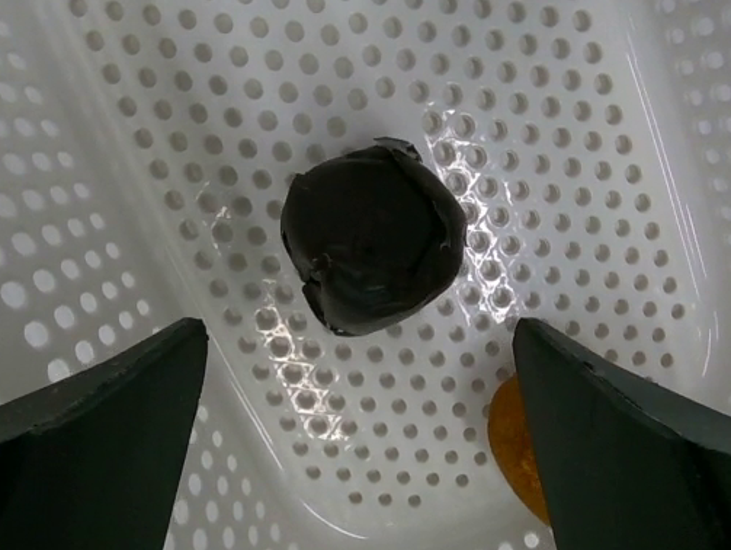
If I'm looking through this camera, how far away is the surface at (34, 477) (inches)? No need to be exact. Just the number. 3
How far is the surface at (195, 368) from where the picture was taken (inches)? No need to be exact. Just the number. 6
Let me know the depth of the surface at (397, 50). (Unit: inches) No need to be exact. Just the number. 8
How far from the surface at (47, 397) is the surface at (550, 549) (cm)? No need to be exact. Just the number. 20
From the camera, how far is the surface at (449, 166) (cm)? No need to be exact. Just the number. 21
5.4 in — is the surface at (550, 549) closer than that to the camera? No
